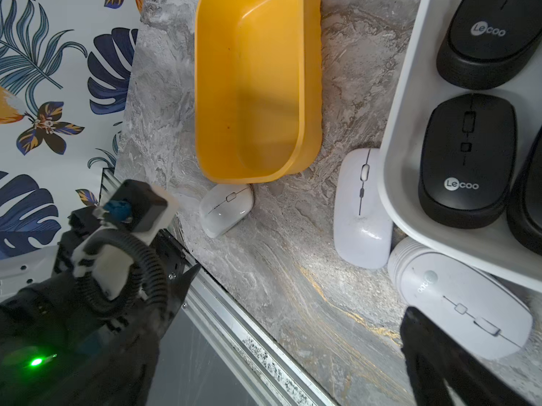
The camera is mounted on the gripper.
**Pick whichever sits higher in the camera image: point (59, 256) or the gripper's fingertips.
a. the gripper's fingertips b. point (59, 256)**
b. point (59, 256)

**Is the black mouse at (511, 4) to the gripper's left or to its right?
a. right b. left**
a. right

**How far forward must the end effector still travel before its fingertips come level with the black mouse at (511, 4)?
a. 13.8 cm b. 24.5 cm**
a. 13.8 cm

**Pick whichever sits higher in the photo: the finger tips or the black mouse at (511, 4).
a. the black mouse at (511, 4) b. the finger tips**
a. the black mouse at (511, 4)

